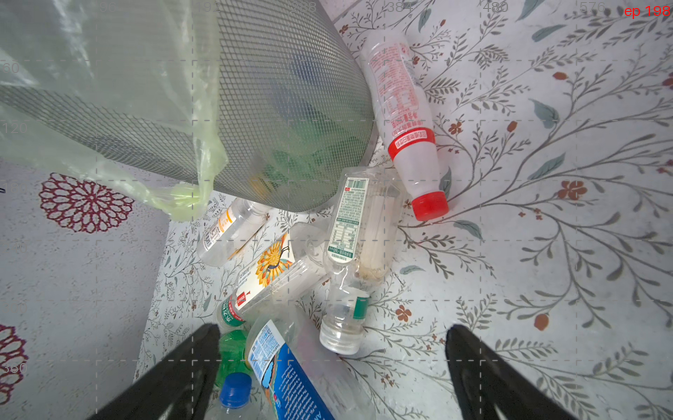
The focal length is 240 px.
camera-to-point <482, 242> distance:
20.2 centimetres
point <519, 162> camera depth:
20.2 centimetres
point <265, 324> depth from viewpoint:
23.9 centimetres
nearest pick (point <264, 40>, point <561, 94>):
point <264, 40>
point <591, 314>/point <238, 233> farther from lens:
point <238, 233>
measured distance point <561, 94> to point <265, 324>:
33.1 centimetres
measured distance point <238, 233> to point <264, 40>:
27.3 centimetres
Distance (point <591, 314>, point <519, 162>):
11.3 centimetres
